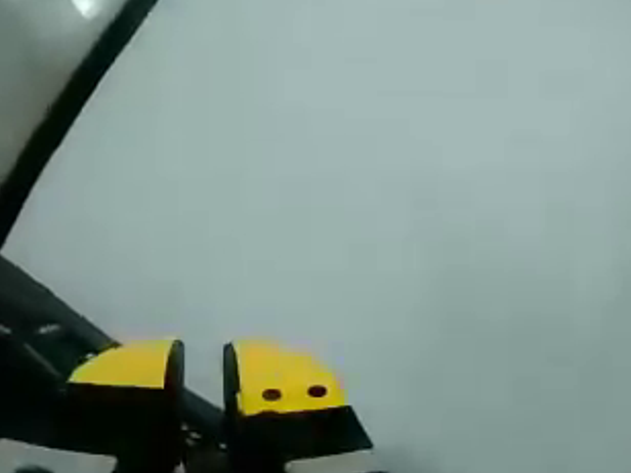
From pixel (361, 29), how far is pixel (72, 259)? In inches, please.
Around 28.8 inches.
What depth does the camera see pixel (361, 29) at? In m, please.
Maybe 0.784 meters.
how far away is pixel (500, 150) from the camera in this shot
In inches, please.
25.8 inches or so.
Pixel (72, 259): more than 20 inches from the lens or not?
yes
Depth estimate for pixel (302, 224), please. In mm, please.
691 millimeters, roughly.
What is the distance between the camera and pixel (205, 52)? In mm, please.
847 millimeters, roughly.
